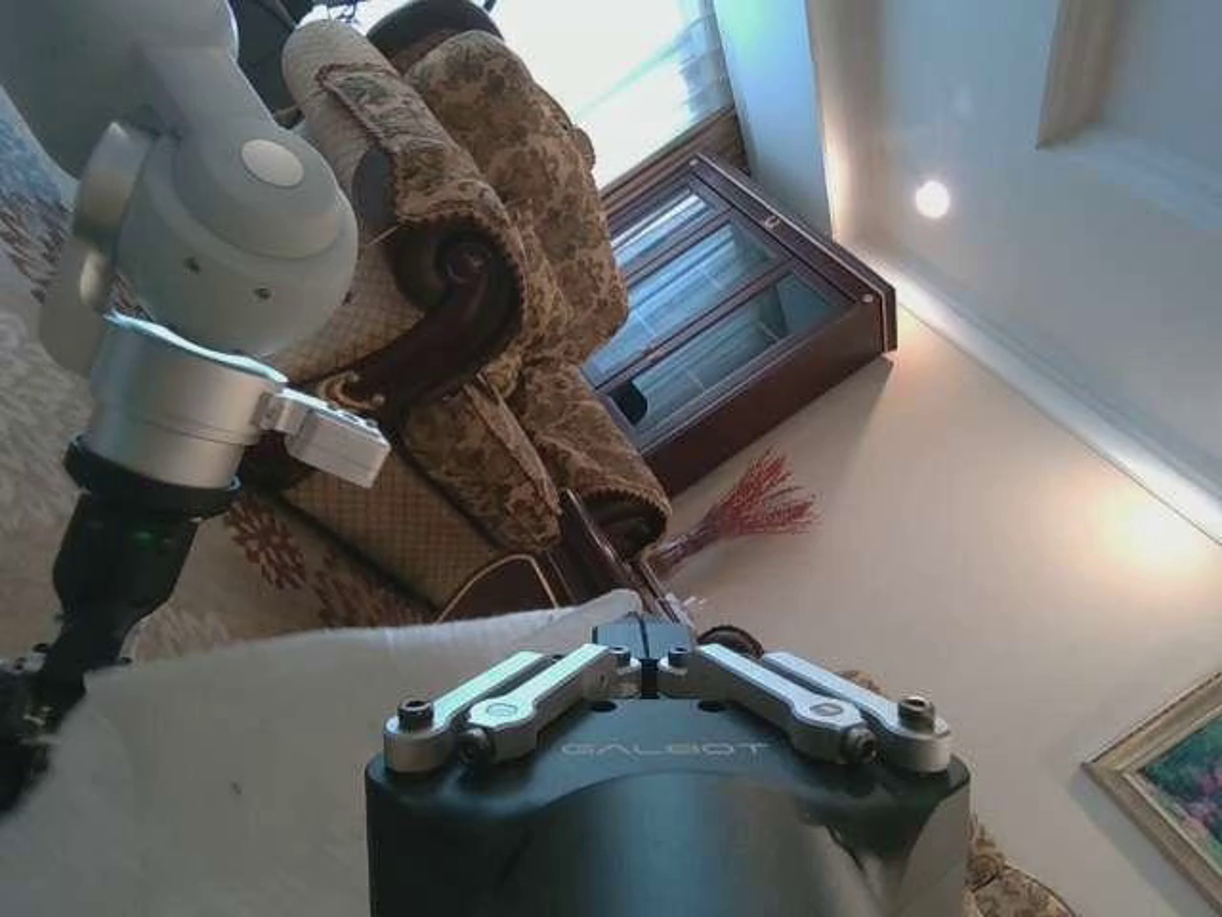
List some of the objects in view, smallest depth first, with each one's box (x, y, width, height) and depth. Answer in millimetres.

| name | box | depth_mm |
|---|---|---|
| brown patterned sofa | [242, 21, 428, 592] | 1239 |
| framed painting | [1086, 672, 136, 241] | 2417 |
| red dried flower bouquet | [649, 449, 168, 128] | 3276 |
| dark wood cabinet | [584, 157, 311, 338] | 3566 |

